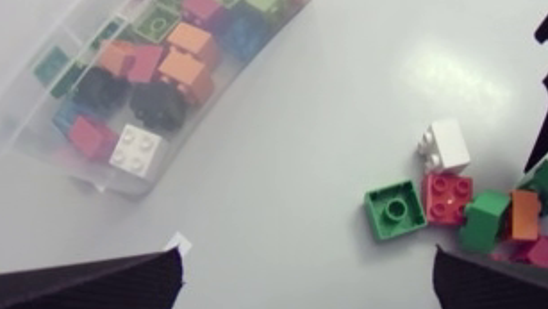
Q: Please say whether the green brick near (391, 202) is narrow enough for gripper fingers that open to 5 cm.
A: Yes.
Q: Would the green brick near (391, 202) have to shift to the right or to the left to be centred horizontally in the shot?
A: Left.
